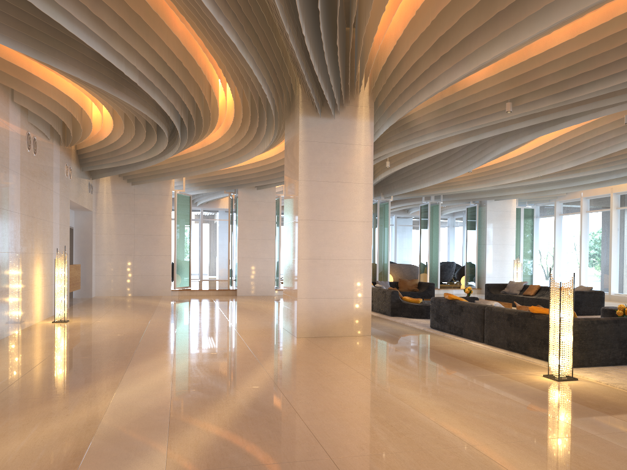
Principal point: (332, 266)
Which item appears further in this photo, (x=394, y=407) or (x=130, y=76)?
(x=130, y=76)

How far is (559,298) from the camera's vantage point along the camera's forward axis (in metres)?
5.94

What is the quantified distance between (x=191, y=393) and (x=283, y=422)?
126cm

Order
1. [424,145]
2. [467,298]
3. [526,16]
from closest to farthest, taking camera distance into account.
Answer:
[526,16]
[467,298]
[424,145]

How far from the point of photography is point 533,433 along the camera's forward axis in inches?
157

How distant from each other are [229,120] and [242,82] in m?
3.23

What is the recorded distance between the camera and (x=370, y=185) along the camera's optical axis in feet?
29.2

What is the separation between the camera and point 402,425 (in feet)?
13.6

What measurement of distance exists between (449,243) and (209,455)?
84.7 feet

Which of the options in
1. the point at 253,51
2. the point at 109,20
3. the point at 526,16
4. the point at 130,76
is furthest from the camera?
the point at 130,76

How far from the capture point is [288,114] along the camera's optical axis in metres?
9.49

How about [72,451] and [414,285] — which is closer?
[72,451]

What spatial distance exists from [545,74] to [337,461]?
20.1 ft

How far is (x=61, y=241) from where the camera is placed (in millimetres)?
12134

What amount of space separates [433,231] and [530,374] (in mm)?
14808

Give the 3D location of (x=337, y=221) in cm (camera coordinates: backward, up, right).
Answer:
(-877, 72, 8)

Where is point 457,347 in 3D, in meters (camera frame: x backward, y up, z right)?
(-7.88, -1.18, 1.82)

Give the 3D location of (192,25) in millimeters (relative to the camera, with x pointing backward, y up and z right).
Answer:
(-6290, 2793, -1619)

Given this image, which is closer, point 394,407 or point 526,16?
point 394,407

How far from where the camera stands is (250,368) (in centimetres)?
618

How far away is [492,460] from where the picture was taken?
343 centimetres

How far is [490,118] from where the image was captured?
8.74 m

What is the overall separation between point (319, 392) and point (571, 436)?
220 centimetres
